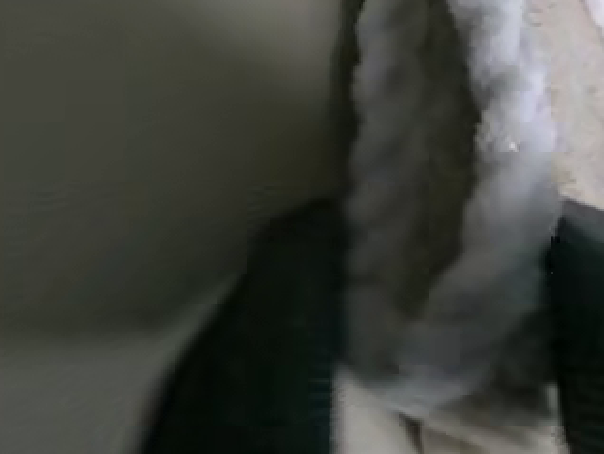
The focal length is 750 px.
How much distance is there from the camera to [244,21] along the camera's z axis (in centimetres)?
8.8

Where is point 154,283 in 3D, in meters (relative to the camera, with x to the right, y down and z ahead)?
(-0.016, 0.006, 0.084)

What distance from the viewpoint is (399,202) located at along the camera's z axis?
0.09m

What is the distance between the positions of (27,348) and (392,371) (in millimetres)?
37

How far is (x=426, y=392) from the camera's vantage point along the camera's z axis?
0.08 metres

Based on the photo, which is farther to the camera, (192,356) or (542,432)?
(542,432)

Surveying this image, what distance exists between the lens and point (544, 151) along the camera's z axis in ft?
0.26

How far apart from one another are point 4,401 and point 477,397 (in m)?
0.05

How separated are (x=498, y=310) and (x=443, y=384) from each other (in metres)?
0.01

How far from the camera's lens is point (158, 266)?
0.09 meters

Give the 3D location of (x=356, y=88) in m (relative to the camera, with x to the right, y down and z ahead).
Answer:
(0.007, -0.017, 0.092)

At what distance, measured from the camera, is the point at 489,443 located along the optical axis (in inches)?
3.67

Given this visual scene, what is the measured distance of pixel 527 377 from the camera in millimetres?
83

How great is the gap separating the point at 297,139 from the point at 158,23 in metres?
0.02

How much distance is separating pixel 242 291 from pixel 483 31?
39 mm

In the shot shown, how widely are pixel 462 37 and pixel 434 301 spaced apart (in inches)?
1.20

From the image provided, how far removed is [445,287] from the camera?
0.08 metres

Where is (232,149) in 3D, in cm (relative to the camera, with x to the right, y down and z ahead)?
(-0.8, -0.9, 9.0)

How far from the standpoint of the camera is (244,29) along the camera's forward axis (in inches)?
3.49
